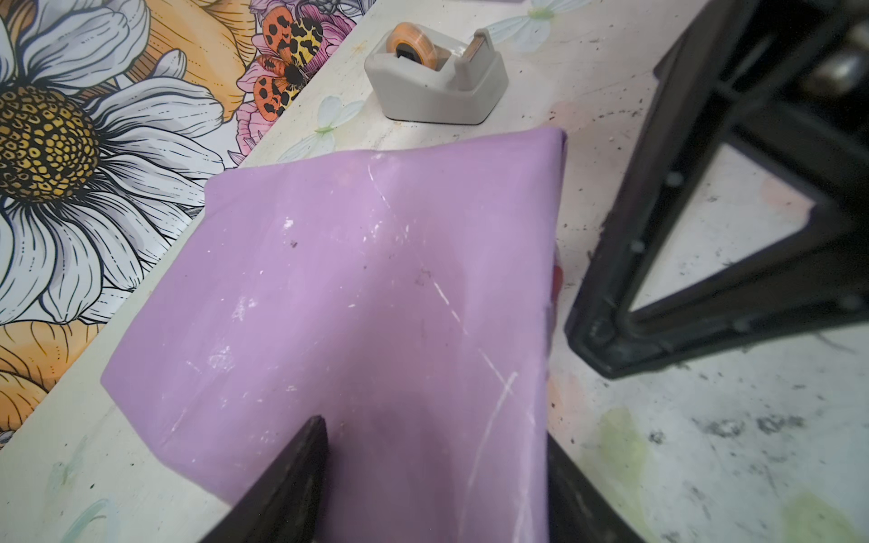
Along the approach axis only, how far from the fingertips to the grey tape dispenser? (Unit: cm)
21.5cm
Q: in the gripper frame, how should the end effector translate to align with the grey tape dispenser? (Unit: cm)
right: 1.5cm / up: 9.9cm
